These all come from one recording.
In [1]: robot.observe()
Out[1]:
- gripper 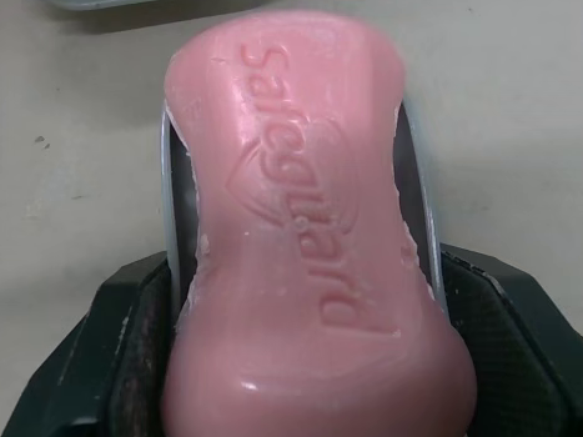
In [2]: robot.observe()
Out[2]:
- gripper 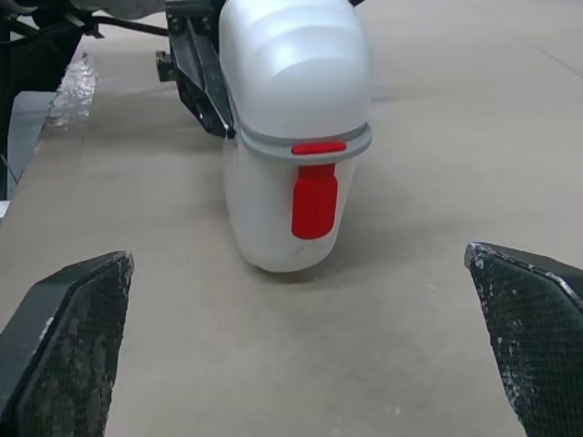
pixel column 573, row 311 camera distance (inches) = 2.8
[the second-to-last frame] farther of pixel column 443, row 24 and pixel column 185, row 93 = pixel column 443, row 24
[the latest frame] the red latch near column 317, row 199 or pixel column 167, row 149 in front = red latch near column 317, row 199
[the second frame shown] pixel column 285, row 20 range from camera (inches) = 5.8
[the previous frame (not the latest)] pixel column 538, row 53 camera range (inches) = 5.0
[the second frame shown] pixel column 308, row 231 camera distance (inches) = 6.5
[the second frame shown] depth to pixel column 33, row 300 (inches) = 2.7
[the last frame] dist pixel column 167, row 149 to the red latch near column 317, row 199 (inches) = 5.9
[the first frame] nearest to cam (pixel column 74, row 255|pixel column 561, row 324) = pixel column 561, row 324
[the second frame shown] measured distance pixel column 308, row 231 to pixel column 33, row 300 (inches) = 4.2
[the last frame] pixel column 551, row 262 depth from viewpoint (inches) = 3.3
